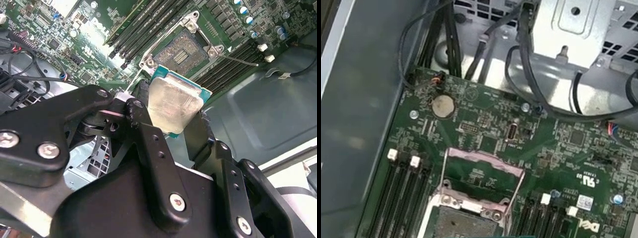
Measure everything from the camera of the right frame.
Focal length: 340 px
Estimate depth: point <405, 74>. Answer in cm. Point <405, 74> sits about 30.6 cm away.
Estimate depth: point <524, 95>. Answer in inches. 12.1 in, roughly.
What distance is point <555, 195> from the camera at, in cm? Somewhere near 28.7 cm.
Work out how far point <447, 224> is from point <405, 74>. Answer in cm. Close to 13.8 cm.
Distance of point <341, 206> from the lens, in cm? The camera is 24.5 cm from point <341, 206>.
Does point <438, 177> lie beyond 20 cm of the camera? Yes
